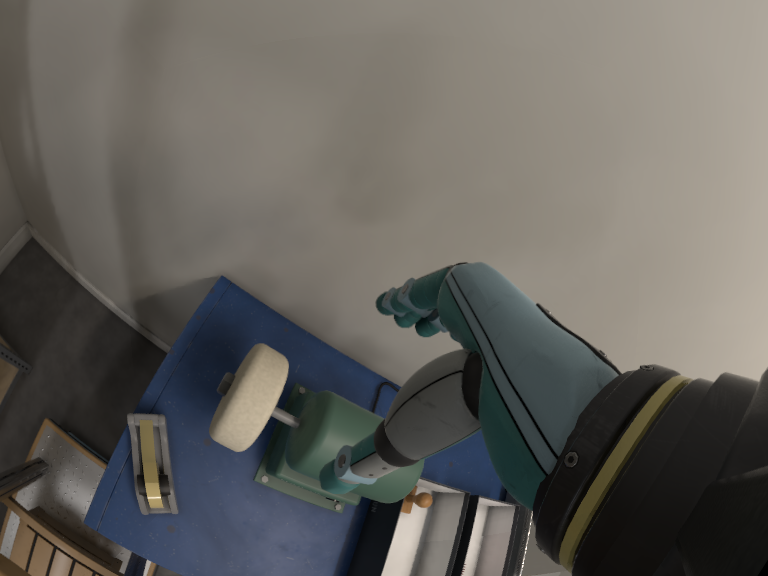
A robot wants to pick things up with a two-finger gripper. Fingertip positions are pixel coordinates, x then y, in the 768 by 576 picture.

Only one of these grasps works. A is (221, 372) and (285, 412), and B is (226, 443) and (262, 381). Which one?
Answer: A

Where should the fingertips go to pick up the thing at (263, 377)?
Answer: [[225, 380], [278, 410]]

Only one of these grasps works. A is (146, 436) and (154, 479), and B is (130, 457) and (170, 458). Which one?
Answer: B

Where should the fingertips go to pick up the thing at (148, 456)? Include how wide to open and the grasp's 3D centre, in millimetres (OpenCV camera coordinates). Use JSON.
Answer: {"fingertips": [[128, 465], [175, 466]], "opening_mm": 71, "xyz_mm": [-316, 243, 316]}

